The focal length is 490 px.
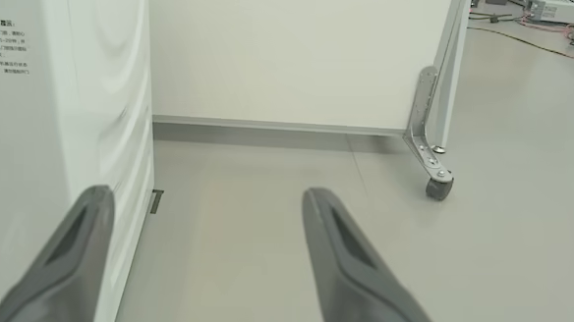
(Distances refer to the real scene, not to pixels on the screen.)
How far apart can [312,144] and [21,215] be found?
2.714ft

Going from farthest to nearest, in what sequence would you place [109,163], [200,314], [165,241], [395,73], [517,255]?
[395,73], [517,255], [165,241], [200,314], [109,163]

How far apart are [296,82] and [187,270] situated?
0.478 m

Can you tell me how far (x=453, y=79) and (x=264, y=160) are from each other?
436 mm

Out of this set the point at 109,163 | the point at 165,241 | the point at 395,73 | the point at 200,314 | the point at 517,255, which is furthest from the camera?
the point at 395,73

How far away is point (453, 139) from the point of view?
4.268 ft

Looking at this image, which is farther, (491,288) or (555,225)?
(555,225)

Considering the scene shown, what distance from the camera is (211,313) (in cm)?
70.1

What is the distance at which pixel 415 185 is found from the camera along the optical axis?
3.553 feet

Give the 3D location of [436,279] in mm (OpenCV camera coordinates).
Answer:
(234, 189, 840)

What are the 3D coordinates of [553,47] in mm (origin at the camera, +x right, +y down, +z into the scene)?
(1036, -452, 2128)

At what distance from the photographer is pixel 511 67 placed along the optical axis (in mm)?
1853

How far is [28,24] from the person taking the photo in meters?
0.340

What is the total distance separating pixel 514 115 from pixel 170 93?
0.981 m

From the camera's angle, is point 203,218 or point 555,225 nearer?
point 203,218

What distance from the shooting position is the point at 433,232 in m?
0.948

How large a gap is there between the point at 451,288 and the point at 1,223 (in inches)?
26.66

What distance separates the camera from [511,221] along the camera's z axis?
101.0cm

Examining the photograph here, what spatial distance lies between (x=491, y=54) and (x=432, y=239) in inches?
50.68

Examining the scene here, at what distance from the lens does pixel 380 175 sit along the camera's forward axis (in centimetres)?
110.3

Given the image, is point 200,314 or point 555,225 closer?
point 200,314

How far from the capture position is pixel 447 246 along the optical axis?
3.010ft

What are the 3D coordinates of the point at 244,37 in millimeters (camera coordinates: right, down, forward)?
(-88, -252, 983)
